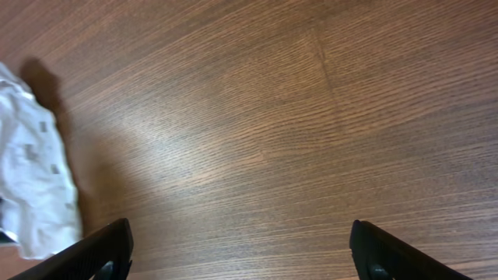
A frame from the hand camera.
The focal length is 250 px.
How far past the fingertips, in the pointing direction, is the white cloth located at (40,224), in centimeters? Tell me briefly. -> 17.9 centimeters in the pointing direction.
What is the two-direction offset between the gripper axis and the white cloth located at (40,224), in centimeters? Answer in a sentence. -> The gripper should go 27.3 centimeters left and 16.8 centimeters down.
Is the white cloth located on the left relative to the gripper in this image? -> yep
